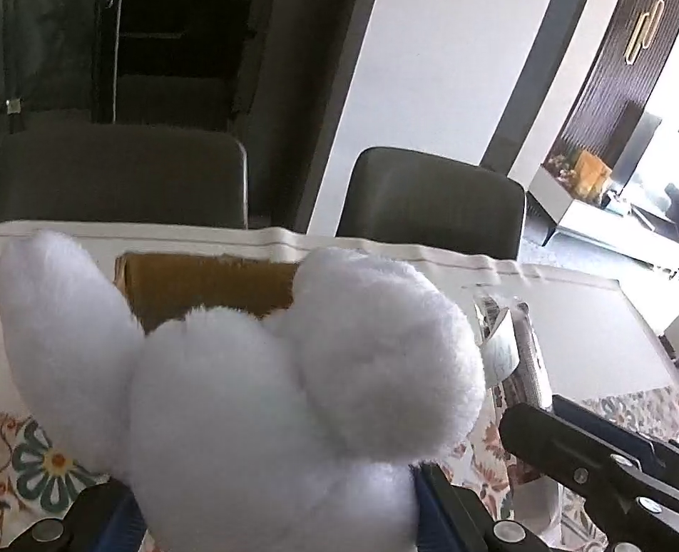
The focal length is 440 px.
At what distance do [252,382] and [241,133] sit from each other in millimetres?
1627

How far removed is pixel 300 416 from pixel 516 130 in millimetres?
3273

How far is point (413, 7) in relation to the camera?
3.739 feet

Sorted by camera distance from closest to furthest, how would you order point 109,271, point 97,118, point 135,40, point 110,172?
point 109,271, point 110,172, point 97,118, point 135,40

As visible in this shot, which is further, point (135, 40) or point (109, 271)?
point (135, 40)

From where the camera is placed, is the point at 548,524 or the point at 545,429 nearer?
the point at 545,429

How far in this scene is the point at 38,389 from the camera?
0.235ft

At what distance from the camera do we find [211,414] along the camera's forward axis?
0.251 feet

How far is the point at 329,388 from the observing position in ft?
0.268

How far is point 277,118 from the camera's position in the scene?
1551mm

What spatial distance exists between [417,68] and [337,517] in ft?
4.688

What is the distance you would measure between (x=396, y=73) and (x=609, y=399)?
3.650ft

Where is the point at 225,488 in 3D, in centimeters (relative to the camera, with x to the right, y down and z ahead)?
(-2.1, 3.9, 7.3)

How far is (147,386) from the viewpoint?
3.12 inches

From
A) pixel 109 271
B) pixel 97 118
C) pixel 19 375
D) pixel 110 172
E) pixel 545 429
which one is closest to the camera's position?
pixel 19 375

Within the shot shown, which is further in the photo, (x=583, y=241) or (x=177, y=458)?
(x=583, y=241)

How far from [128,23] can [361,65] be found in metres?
2.153

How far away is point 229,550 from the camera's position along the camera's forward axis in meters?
0.072

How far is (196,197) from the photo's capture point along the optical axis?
556 millimetres

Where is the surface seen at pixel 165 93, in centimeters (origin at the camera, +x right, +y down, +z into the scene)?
(-110.8, -126.0, 260.5)

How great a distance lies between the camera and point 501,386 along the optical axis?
0.153 m

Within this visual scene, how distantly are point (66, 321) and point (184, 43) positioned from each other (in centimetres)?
317.2

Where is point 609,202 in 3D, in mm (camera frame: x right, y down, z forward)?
(1786, -530, 2475)
